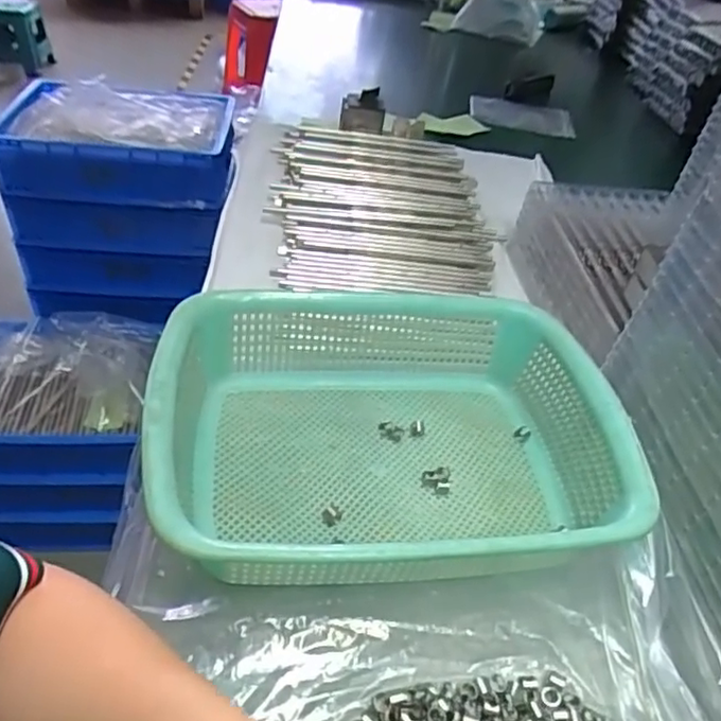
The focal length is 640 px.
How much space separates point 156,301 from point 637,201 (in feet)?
3.13

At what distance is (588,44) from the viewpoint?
1.38 m

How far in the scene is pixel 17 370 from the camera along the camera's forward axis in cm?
108.4

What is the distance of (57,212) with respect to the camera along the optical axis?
1.19 meters

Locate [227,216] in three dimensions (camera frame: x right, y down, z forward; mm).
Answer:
(-156, -168, 753)

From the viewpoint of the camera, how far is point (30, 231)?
1224 millimetres

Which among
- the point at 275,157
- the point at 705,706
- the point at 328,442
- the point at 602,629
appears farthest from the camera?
the point at 275,157

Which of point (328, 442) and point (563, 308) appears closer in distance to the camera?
point (328, 442)

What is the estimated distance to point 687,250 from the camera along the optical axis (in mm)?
396

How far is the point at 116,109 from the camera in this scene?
123.0cm

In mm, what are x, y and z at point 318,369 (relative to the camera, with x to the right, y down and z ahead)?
(-33, 7, 514)

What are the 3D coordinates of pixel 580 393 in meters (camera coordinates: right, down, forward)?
(0.155, 0.024, 0.454)

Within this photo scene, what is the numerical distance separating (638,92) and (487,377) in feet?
3.10

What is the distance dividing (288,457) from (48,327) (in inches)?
32.94

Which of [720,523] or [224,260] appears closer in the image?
[720,523]

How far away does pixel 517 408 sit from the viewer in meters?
0.52

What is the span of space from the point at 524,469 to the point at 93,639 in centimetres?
30.7

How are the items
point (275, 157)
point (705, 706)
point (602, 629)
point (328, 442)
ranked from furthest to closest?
point (275, 157), point (328, 442), point (602, 629), point (705, 706)

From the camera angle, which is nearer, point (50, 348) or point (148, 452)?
point (148, 452)

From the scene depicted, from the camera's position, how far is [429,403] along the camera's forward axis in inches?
20.15

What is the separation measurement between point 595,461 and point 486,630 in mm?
135

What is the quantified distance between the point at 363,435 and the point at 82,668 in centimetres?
24.4

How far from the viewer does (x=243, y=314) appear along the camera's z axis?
1.546 ft
